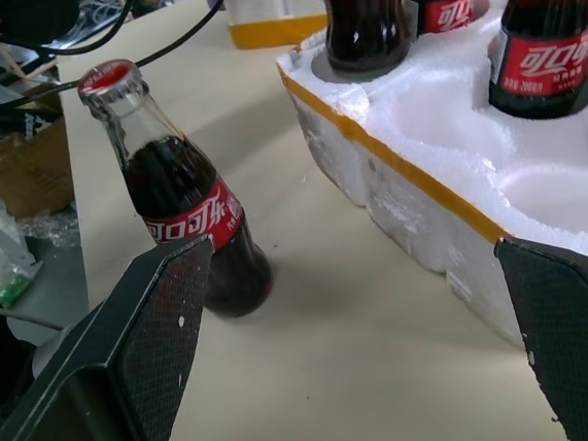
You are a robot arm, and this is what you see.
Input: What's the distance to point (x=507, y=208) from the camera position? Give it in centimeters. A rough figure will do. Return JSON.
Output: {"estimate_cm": 17}
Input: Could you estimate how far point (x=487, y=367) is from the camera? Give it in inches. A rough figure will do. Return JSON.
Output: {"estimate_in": 9}
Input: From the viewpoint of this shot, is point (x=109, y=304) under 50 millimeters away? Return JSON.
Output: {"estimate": false}
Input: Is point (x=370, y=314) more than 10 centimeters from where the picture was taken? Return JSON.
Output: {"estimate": true}
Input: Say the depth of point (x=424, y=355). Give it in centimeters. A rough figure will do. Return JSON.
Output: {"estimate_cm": 23}
